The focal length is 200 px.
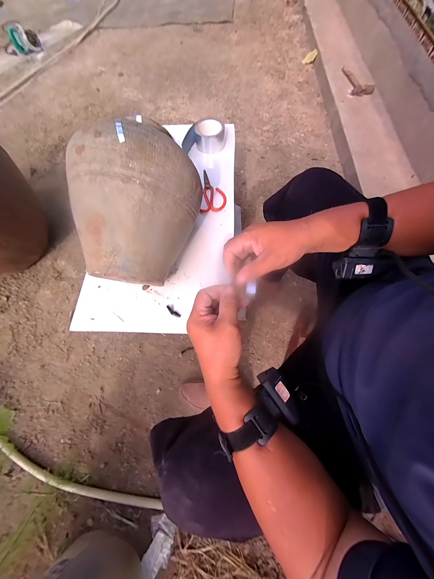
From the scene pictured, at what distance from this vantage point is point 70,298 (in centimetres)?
85.0

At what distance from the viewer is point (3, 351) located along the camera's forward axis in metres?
0.777

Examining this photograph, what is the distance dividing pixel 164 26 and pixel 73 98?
1.089m

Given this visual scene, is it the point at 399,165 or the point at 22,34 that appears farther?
the point at 22,34

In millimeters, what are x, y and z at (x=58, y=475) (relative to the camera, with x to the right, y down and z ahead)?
(-492, 578, 616)

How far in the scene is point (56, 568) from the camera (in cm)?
47.3

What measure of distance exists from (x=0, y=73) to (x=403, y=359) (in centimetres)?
283.8

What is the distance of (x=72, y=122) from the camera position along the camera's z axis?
1.237 meters

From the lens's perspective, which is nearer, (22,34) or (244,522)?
(244,522)

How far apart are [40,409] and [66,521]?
33.7cm

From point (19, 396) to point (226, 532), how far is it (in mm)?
862

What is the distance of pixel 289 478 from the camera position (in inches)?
8.63

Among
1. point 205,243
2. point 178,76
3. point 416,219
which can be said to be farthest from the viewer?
point 178,76

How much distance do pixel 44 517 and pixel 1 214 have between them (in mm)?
964

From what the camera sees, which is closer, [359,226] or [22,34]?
[359,226]

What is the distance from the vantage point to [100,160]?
294mm

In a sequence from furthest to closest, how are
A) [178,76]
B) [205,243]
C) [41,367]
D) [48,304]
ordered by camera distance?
[178,76] > [48,304] > [41,367] > [205,243]

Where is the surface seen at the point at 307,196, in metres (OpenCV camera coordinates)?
(0.211, -0.217, 0.465)

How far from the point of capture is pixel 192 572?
557 mm

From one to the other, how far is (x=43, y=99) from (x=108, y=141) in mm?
1847

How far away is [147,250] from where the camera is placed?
34.6cm

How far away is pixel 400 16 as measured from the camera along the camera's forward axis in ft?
3.157

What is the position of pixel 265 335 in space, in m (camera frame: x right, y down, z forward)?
(0.190, 0.183, 0.783)
